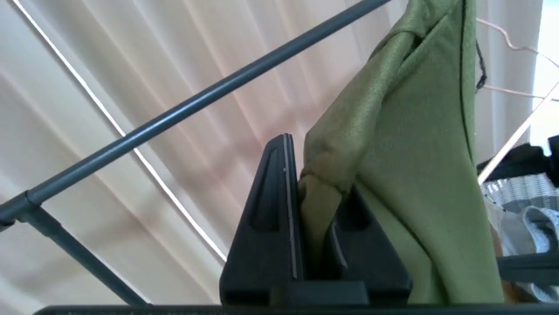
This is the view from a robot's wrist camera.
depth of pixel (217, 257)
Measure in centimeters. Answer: 82.5 cm
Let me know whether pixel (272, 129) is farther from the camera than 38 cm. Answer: yes
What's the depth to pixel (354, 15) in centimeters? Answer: 39.3 cm
